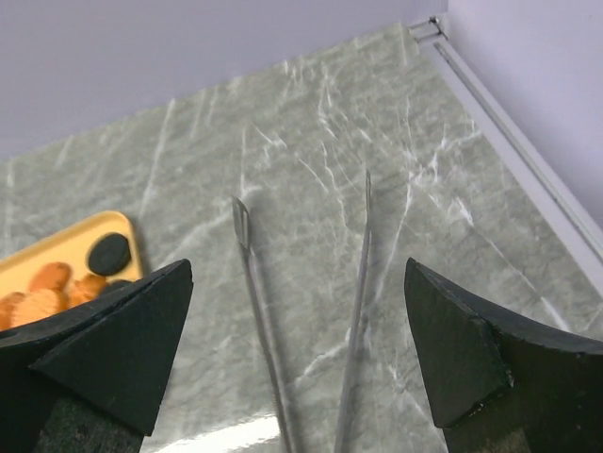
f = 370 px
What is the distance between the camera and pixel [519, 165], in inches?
14 in
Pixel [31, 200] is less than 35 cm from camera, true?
No
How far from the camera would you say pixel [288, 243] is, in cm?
36 cm
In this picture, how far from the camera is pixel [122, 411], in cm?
10 cm
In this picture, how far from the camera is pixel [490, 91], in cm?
44 cm
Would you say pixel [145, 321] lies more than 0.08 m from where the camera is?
Yes
